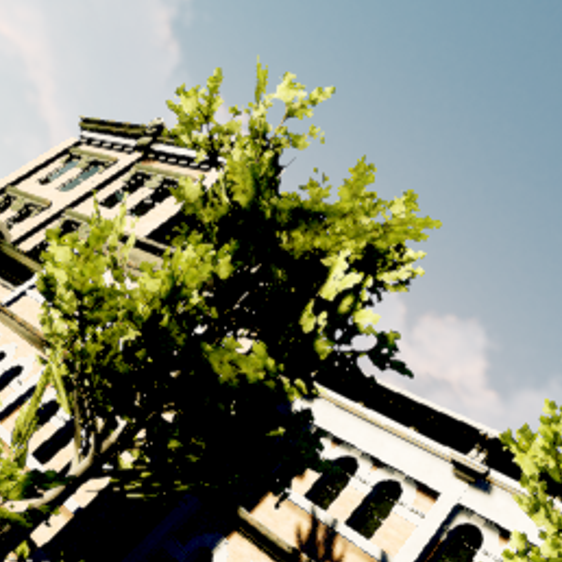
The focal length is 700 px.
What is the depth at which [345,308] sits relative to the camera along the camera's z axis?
8808 mm

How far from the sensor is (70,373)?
10276 millimetres

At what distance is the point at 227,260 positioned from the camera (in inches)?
365

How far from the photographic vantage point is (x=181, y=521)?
13.2 meters

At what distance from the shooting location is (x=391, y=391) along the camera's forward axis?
538 inches

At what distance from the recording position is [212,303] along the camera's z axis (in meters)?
9.45

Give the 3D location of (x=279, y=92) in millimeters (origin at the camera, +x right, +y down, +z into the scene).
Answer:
(-41, -2838, 10057)

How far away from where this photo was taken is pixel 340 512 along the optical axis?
12405 mm

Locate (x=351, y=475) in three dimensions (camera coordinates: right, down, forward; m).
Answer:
(1.24, 3.43, 13.13)

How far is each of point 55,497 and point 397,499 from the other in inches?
233

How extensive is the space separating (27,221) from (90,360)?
1674 centimetres

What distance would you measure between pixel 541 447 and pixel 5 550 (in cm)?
645

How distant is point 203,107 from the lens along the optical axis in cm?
1066

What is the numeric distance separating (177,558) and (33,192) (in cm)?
1739

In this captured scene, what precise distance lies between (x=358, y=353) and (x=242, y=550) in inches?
160

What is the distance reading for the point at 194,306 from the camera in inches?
352

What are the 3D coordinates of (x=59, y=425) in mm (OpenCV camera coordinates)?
(-4348, 2719, 13855)
